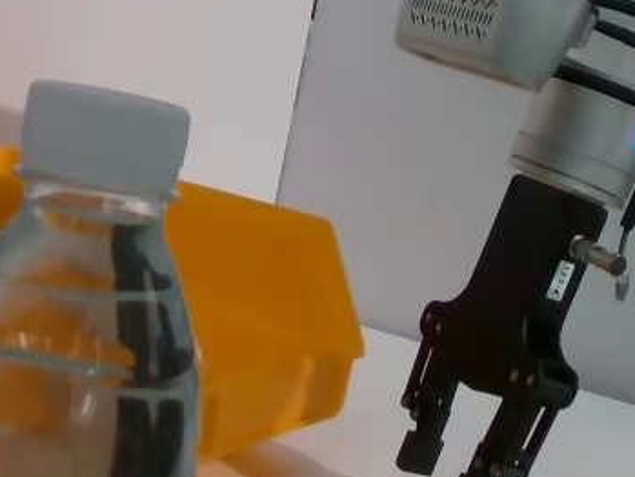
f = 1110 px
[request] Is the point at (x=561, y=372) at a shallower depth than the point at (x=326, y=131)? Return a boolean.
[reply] true
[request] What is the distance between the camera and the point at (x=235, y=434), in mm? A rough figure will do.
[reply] 476
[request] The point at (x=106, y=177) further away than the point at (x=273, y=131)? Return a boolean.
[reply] false
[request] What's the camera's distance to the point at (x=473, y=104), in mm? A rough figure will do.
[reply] 869
